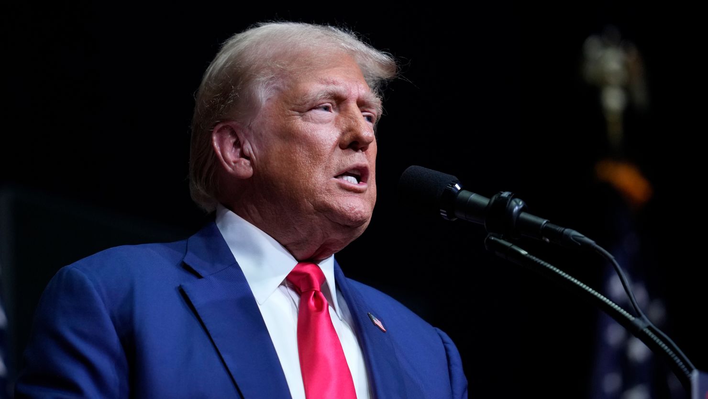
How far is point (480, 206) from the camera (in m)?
6.36
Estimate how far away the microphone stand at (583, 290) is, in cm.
631.9
